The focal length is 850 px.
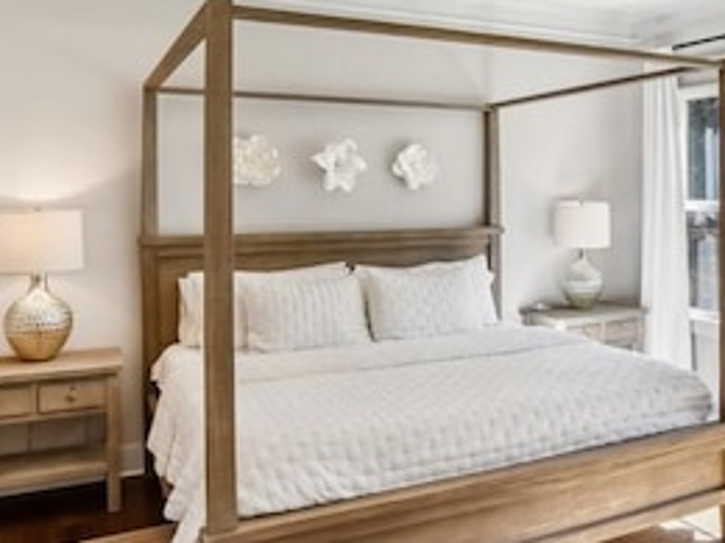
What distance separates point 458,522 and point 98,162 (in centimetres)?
268

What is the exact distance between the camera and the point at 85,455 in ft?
14.1

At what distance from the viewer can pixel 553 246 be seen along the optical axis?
5478mm

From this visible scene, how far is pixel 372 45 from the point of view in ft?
16.1

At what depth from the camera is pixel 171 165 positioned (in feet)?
15.2

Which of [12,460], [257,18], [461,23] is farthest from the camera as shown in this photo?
[461,23]

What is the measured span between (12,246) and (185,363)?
3.10ft

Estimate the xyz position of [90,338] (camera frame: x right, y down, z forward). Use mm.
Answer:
(-1274, 307, 4575)

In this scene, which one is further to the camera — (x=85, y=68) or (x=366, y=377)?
(x=85, y=68)

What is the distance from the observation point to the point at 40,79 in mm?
4418

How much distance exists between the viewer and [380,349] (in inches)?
158

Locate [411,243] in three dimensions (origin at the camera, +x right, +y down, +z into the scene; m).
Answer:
(0.30, -0.17, 4.94)

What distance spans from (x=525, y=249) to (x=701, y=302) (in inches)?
47.0

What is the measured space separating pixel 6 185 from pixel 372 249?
178 centimetres

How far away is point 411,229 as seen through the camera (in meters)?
5.01

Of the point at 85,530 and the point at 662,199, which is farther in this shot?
the point at 662,199

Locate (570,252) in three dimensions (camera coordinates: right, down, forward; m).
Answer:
(1.39, -0.13, 5.53)

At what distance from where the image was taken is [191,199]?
15.2 feet

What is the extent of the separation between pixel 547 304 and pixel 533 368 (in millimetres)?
2088

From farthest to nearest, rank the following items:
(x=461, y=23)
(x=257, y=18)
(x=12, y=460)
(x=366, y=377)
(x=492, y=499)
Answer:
(x=461, y=23), (x=12, y=460), (x=366, y=377), (x=492, y=499), (x=257, y=18)

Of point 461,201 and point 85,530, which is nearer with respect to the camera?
point 85,530

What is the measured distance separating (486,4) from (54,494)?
349 centimetres

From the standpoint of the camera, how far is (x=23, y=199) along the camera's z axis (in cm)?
445
